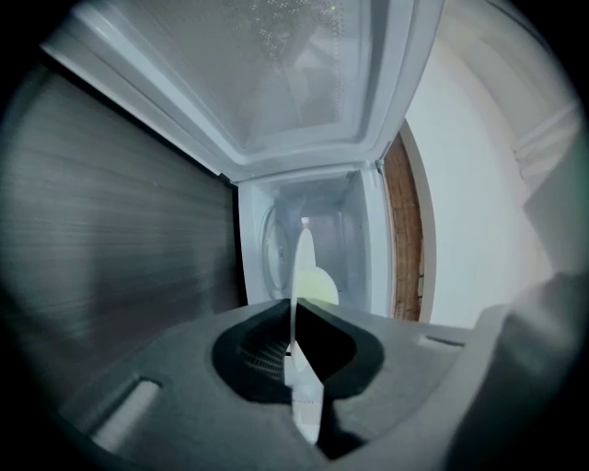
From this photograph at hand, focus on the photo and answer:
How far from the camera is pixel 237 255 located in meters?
0.248

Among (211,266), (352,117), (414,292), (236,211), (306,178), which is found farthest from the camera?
(414,292)

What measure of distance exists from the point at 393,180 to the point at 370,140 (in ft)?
2.198

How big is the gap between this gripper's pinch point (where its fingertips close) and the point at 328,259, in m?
0.376

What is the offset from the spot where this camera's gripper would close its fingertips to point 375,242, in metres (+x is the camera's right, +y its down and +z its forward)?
(0.110, -0.041, 0.077)

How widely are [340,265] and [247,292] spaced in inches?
13.20

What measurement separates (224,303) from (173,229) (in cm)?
13.6

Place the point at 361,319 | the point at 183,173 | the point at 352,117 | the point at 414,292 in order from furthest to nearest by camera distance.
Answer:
the point at 414,292, the point at 183,173, the point at 352,117, the point at 361,319

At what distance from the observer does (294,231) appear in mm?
473

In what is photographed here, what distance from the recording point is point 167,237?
121 mm

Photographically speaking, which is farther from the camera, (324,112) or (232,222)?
(232,222)

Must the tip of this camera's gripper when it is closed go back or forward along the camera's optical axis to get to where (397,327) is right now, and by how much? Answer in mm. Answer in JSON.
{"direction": "back", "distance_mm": 54}

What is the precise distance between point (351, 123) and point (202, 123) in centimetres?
15.5

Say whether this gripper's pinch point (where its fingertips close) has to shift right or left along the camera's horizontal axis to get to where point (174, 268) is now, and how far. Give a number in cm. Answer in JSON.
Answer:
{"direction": "left", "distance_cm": 14.4}

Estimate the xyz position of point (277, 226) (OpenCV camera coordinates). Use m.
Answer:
(-0.042, -0.018, 0.336)

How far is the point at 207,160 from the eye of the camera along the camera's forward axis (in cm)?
15.6

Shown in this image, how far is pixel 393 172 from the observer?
617 millimetres

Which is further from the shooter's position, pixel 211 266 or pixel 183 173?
pixel 211 266

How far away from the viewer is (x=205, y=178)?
18.0cm

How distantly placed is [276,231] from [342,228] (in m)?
0.232

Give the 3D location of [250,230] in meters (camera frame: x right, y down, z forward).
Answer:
(-0.073, -0.006, 0.227)

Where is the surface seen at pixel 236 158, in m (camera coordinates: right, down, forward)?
(-0.078, -0.102, 0.166)

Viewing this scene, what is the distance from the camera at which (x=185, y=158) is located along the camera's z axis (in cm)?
14.2

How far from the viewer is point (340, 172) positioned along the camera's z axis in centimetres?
20.1

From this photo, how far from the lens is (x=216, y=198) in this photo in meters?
0.205

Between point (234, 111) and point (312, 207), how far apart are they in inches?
15.02

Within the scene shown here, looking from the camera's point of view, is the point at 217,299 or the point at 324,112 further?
the point at 217,299
